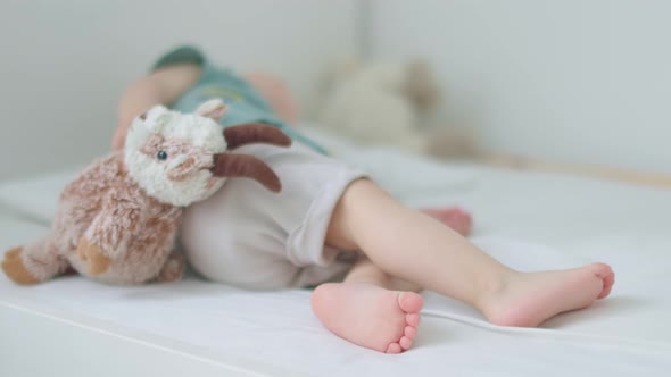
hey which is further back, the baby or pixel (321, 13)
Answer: pixel (321, 13)
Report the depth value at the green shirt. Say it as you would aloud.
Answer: one hundred thirty-seven centimetres
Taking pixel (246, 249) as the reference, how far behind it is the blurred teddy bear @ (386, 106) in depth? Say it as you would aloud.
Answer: eighty centimetres
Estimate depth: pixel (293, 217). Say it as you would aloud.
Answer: one hundred thirteen centimetres
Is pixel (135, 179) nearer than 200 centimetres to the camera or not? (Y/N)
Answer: Y
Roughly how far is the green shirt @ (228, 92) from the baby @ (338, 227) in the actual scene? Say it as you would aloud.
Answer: thirty-three centimetres
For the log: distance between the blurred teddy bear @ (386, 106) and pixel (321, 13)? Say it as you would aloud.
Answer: twenty-five centimetres
